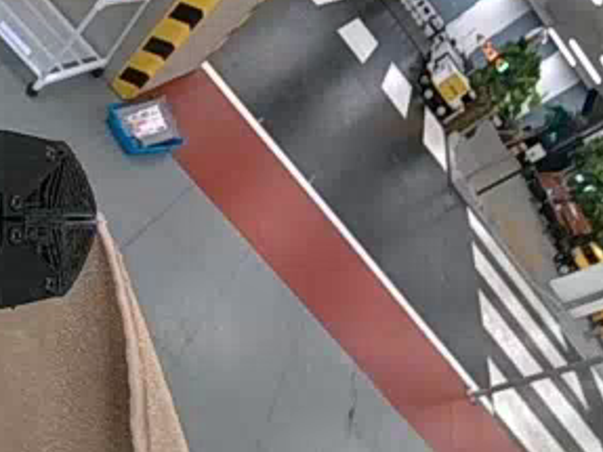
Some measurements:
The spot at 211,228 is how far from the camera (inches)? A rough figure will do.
78in
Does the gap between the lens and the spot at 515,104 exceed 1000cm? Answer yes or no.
no
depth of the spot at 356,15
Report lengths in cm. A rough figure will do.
748cm
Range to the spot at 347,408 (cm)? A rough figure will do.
210cm
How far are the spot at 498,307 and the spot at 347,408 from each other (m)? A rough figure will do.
3.22m
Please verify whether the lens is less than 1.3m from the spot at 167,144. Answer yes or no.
no
